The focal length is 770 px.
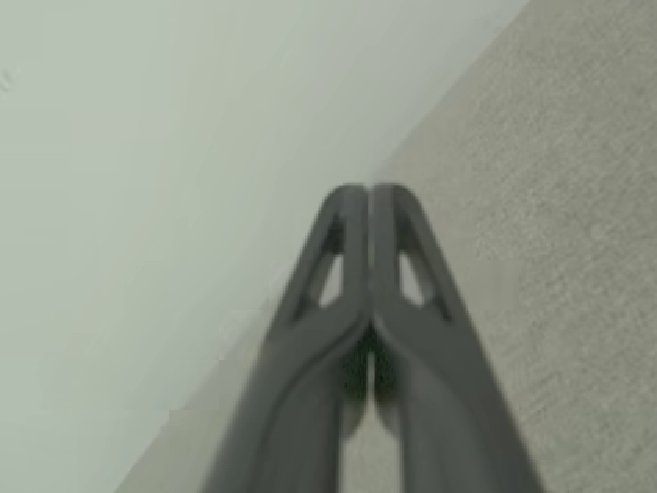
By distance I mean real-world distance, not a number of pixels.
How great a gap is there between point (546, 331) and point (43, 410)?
0.799 m

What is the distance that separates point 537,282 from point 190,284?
1.802ft

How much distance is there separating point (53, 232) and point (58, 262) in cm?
3.9

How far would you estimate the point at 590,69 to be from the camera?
306 millimetres

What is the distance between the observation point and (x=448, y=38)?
0.601 meters

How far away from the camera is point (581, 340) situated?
0.244 meters

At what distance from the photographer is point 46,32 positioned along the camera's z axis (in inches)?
24.07

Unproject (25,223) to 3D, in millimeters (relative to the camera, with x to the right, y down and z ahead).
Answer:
(-288, -23, 741)

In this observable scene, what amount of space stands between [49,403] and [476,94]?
0.704 metres

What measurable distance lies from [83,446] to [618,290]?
0.862 m

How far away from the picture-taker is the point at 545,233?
28.4 cm

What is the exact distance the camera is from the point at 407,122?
652mm

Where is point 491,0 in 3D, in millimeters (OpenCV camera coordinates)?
(128, -193, 579)

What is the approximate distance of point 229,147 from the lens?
2.209ft

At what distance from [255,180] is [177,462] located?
0.251 metres

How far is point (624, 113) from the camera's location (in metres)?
0.271

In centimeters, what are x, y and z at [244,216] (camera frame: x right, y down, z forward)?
(-7.8, -2.9, 72.3)

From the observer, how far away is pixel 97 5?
595 mm
